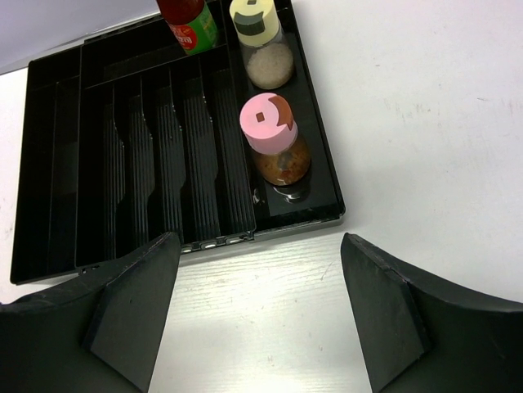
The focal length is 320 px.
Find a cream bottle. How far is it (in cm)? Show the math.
Position in the image: (264, 49)
Edges: (241, 48), (284, 36)
Size in the image = √((284 − 241)² + (48 − 36)²) = 45 px
Real size ≈ 5.1 cm
Distance from the camera = focal length × real size / size in the image = 320 × 5.1 / 45 = 36.3 cm
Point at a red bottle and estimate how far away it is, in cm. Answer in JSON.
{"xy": [189, 20], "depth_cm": 37.1}
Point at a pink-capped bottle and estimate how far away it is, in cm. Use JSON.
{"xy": [273, 143], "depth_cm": 29.0}
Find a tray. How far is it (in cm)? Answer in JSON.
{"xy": [163, 147], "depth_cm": 42.2}
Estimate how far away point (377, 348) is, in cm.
10.0
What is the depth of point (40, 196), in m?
0.431
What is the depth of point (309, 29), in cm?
43.4
